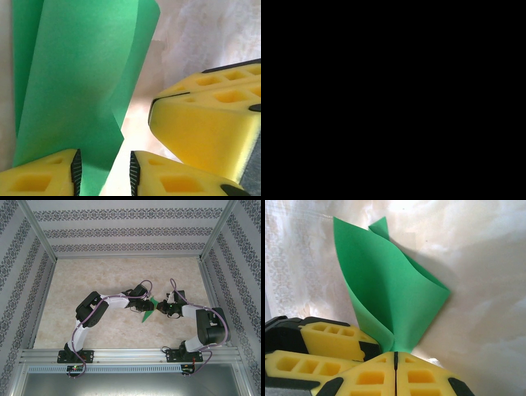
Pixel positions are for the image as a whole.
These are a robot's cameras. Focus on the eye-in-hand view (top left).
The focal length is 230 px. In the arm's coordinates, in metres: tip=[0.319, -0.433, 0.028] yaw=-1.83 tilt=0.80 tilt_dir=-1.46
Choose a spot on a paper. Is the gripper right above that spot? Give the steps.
Paper: pixel (78, 53)
Spot straight below the gripper: (103, 159)
Offset right in the picture ≈ -0.015 m
Offset up in the picture ≈ 0.046 m
Picture right, in the arm's axes = (cos(yaw), sin(yaw)) = (cos(-1.83), sin(-1.83)) = (-0.256, -0.967)
Picture up, in the arm's axes = (-sin(yaw), cos(yaw)) = (0.967, -0.256)
Move = offset right · picture right + offset up · picture up = -0.015 · (-0.256, -0.967) + 0.046 · (0.967, -0.256) = (0.048, 0.003) m
Target = tip + move = (0.319, -0.433) + (0.048, 0.003) = (0.367, -0.430) m
Distance to move = √(0.048² + 0.003²) = 0.048 m
Lined up (within 0.02 m)? 0.048 ≥ 0.02, so no
